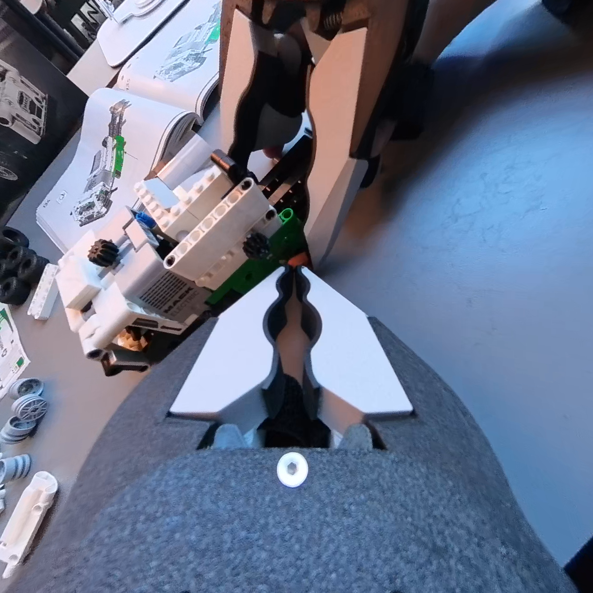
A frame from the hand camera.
how far away is point column 368, row 37 from the camera in this shot
Give it in inches. Just the number.
3.5
Can you see whether point column 154, row 376 or point column 90, row 116 is farther from the camera?
point column 90, row 116
Distance between point column 154, row 376 and point column 516, row 198 please
Give it in inches. Just the number.
7.1
Compute the depth of point column 354, row 23 in camera coordinates. Give it in inches. Just the number.
3.6
Estimate the distance between the camera and point column 181, row 299. Give it in inches. Just the number.
5.1
Compute the norm of the vector from point column 181, row 299 to point column 90, row 116. Give it in inches. Just the number.
13.0
How far is point column 531, row 244 from me, looking through this camera (inches)? Just the number.
4.8
Report the depth value at point column 516, row 198. Give it in inches. Just the number.
5.1
